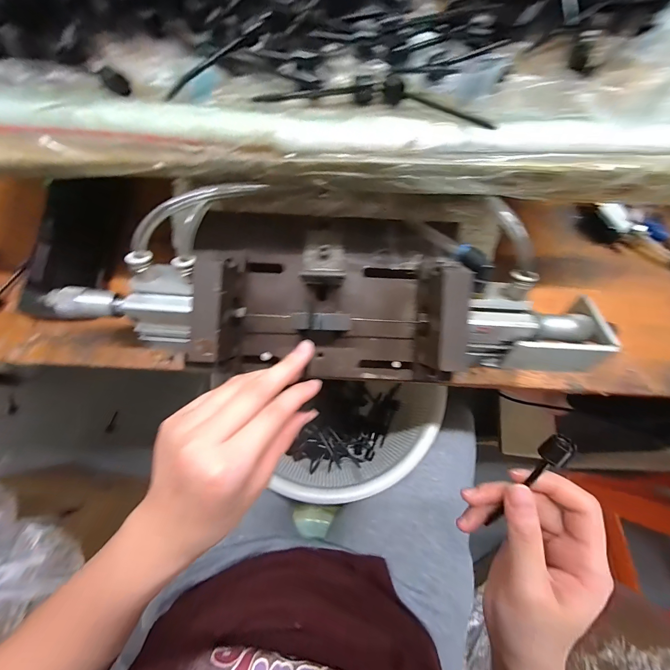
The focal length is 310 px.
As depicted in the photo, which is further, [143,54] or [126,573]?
[143,54]

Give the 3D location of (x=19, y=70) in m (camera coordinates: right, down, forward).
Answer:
(-0.217, -0.182, 0.205)

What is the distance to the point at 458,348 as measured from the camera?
0.216 meters

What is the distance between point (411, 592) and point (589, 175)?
0.430 metres

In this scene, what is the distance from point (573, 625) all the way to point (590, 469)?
87.1 cm

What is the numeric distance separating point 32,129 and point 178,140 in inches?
3.64

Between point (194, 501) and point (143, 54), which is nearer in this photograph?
point (194, 501)

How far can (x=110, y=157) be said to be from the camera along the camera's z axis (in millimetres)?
201

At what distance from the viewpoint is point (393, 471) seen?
0.449m

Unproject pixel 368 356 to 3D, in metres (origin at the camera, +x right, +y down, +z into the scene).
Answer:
(0.031, 0.019, 0.286)

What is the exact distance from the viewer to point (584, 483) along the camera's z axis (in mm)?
847

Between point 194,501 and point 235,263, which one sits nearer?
point 194,501

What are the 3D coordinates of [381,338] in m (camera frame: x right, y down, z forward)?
(0.043, 0.003, 0.287)

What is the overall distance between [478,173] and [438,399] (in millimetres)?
348

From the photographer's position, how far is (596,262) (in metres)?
0.331

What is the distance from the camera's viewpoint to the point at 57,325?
302 millimetres

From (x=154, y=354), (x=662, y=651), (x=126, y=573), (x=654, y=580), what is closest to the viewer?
(x=126, y=573)

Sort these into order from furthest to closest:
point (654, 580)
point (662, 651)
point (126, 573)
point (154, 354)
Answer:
point (654, 580)
point (662, 651)
point (154, 354)
point (126, 573)

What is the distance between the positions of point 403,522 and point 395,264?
13.02 inches

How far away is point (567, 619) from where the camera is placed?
0.181 m

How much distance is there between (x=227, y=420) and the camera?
179 millimetres

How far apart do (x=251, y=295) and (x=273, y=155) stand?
0.401 ft

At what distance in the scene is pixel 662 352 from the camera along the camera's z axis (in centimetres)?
32.5
